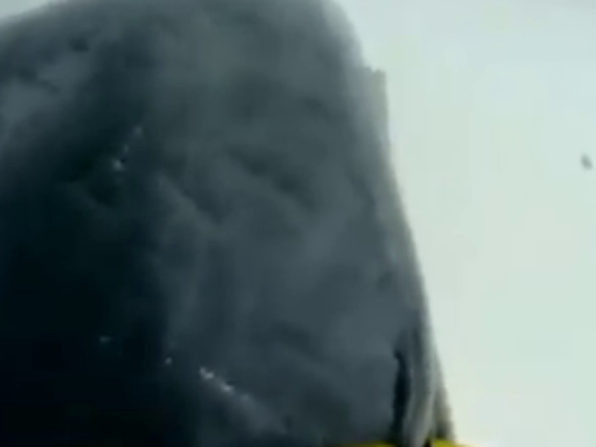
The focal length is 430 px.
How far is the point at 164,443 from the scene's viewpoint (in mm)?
105

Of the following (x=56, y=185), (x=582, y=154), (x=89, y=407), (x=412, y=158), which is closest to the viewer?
(x=89, y=407)

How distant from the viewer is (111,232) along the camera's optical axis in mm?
125

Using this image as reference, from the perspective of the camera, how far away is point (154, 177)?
137 mm

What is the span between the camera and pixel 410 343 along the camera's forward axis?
13.2 centimetres

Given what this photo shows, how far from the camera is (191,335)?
0.394 feet

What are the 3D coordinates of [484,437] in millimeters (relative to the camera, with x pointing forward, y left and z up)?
(125, -60, -73)

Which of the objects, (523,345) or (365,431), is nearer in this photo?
(365,431)

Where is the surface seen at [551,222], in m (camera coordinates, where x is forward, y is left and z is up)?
(0.180, -0.119, 0.002)

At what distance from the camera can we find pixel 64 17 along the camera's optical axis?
6.37 inches

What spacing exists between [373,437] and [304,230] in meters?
0.07

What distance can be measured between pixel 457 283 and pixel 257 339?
0.08 m

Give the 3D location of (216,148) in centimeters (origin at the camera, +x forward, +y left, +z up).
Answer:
(14.7, 2.9, 2.5)

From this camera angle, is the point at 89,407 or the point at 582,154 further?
the point at 582,154

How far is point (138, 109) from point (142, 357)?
0.09 meters

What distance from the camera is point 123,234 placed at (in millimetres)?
126

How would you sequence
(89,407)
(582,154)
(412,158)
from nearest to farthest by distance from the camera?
(89,407), (412,158), (582,154)

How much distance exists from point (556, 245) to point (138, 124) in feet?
0.60

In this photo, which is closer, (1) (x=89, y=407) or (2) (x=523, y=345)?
(1) (x=89, y=407)

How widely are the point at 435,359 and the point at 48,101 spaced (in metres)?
0.17

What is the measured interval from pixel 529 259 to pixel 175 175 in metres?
0.14

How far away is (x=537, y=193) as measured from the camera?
18.5 centimetres

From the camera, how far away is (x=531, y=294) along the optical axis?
0.517 feet
